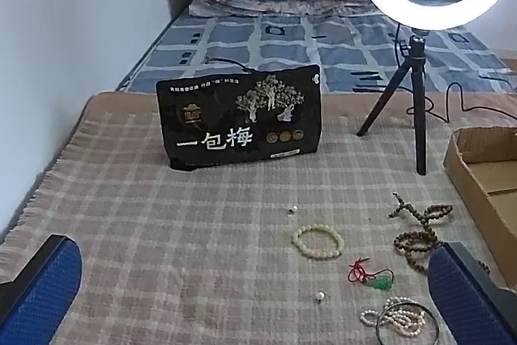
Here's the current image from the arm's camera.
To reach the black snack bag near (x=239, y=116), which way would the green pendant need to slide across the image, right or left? Left
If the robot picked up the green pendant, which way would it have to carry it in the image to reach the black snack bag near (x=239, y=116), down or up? Up
